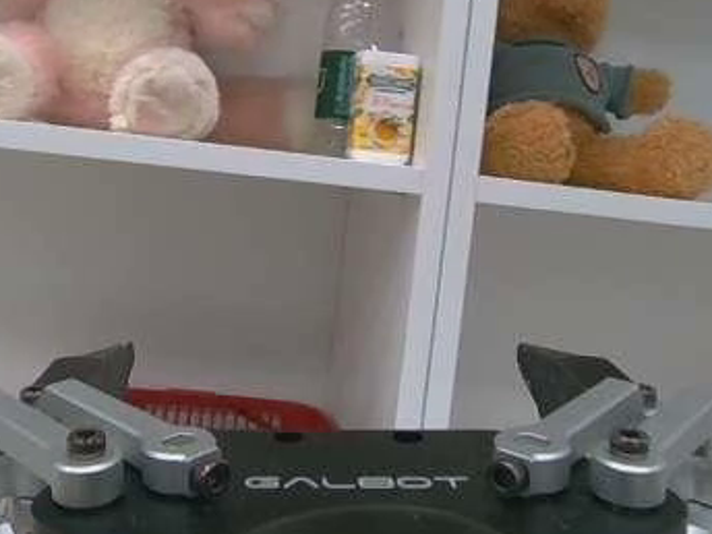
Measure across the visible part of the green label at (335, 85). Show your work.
Actual span ≈ 5.3 cm
Edge pixels: (332, 118), (339, 50)
Span in the image = √((339 - 332)² + (118 - 50)²) = 68 px
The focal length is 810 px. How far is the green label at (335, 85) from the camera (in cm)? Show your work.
Distance from the camera = focal length · actual span / span in the image = 810 · 5.3 / 68 = 63.1 cm
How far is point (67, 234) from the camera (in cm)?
75.2
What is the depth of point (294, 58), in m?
0.768
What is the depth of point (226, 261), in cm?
77.1
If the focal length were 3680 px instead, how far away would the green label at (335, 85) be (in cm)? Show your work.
Distance from the camera = focal length · actual span / span in the image = 3680 · 5.3 / 68 = 286.8 cm
